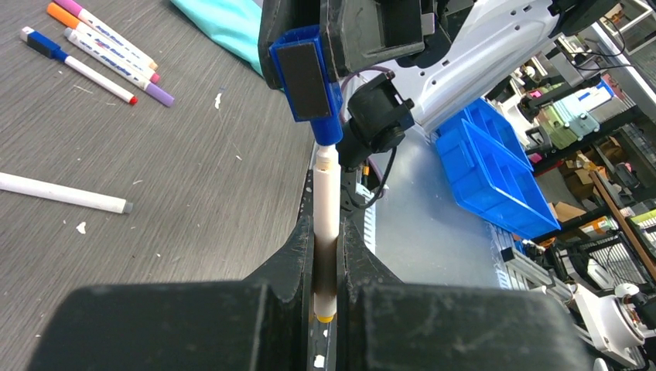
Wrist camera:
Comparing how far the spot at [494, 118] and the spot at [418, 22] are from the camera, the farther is the spot at [494, 118].
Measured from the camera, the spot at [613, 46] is 72.7 centimetres away.
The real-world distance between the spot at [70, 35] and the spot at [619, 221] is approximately 304.7 centimetres.
